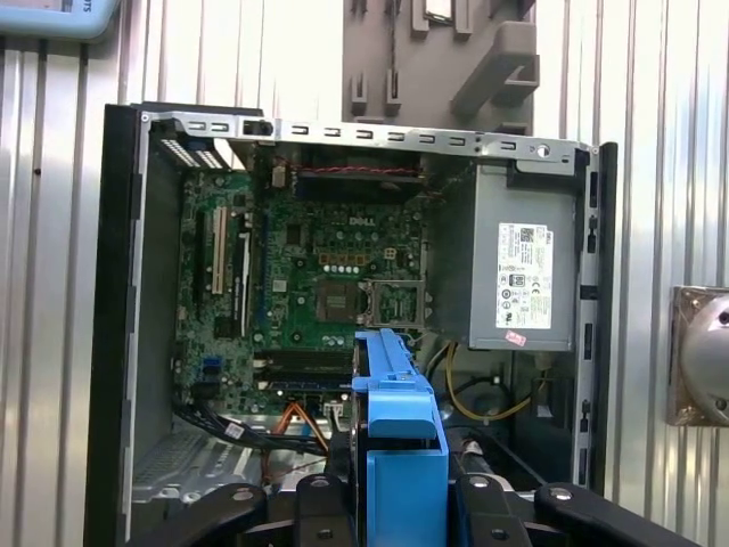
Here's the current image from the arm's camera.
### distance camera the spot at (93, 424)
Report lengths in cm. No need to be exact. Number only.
29

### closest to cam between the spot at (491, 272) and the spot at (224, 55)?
spot at (491, 272)

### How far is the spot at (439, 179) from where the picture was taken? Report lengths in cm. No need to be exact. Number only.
39

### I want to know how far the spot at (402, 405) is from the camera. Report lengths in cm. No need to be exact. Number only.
12

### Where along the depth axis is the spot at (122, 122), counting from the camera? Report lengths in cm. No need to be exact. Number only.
30

